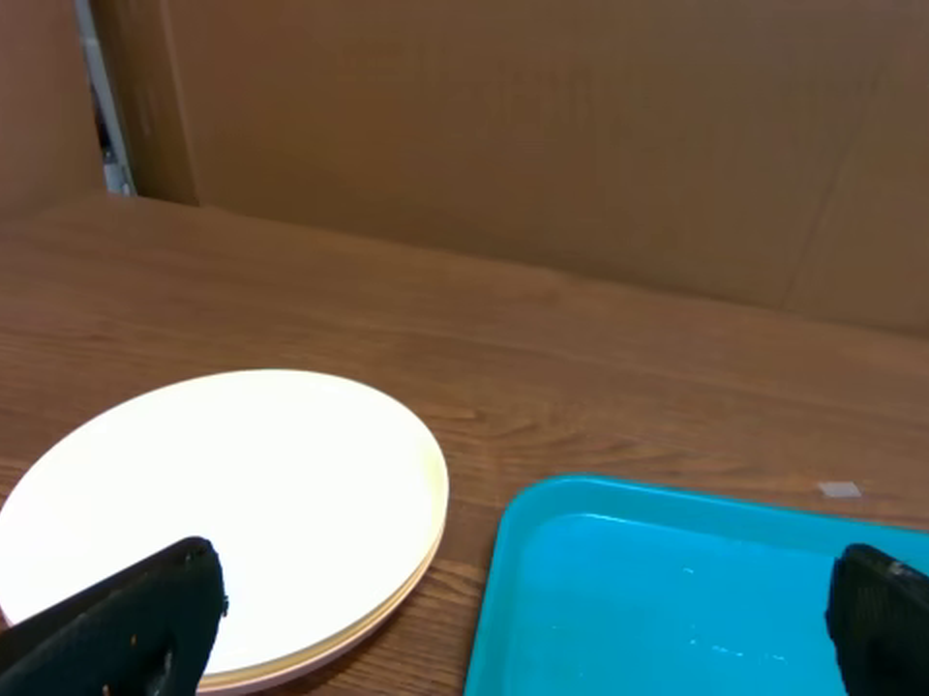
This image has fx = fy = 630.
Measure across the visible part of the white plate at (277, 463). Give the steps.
Real span ≈ 17.2 cm
Opposite edges: (47, 454), (412, 585)
Apparent span = √((412 - 47)² + (585 - 454)²) = 388 px
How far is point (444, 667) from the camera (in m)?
0.254
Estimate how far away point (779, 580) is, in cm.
31.3
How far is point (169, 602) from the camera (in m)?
0.082
